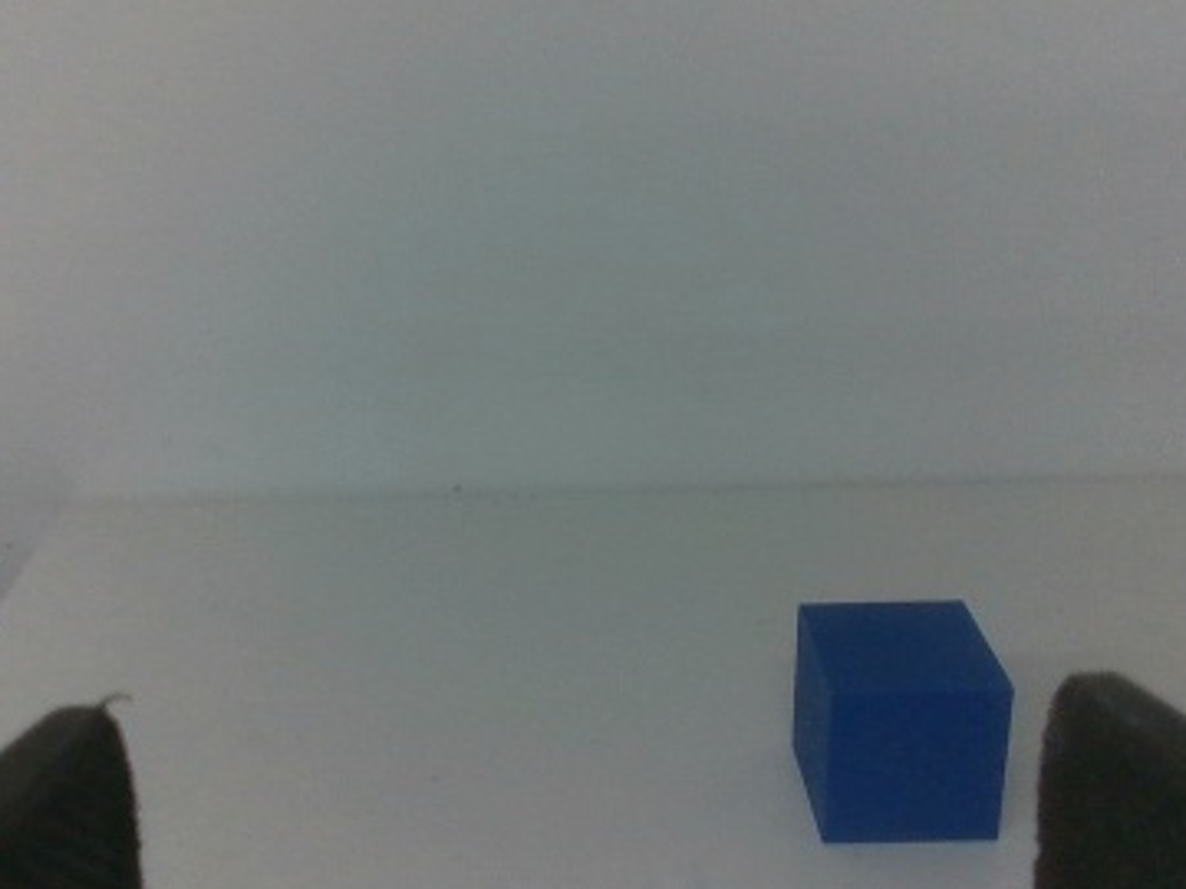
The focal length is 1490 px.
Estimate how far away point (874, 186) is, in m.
0.608
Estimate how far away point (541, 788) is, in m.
0.459
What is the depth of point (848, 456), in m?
0.652
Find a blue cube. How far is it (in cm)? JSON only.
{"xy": [901, 676], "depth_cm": 41.8}
